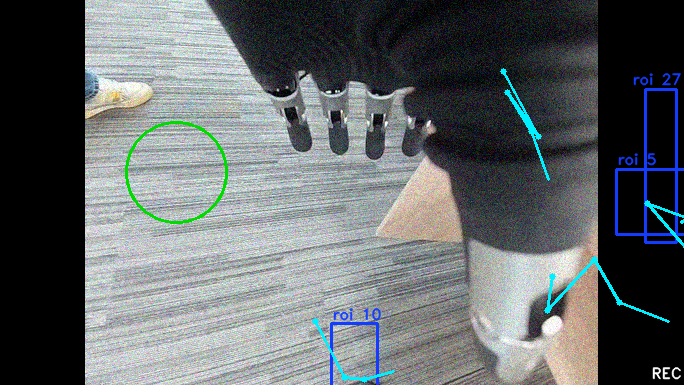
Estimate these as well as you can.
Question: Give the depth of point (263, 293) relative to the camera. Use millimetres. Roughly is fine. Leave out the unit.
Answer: 573

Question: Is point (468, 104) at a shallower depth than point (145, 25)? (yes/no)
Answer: yes

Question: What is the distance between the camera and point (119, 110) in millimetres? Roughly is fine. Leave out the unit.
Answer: 742

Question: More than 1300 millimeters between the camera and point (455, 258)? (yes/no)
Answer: no

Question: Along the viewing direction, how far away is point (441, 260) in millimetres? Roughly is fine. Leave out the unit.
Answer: 703

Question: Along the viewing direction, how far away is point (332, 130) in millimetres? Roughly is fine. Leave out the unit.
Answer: 174

